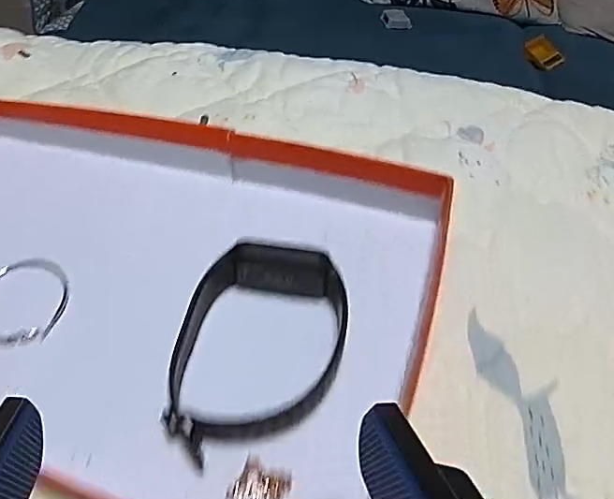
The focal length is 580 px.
Input: How much farther from the viewer is point (435, 14) than point (28, 416)? Use a full sentence.
Output: Point (435, 14) is farther from the camera than point (28, 416) by 116.3 centimetres.
Input: Can you see whether point (206, 129) or point (378, 7) is farther from the camera? Use a full sentence.
Output: Between point (378, 7) and point (206, 129), the one that lies farther from the camera is point (378, 7).
Input: Tell me by how much point (588, 76) is farther from the camera than point (455, 125). Use a full sentence.
Output: Measured from the camera, point (588, 76) sits behind point (455, 125) by 77.8 centimetres.
Input: the depth at point (108, 4)? Use a full sentence.
Output: Along the camera's viewing axis, point (108, 4) is 124.5 centimetres out.
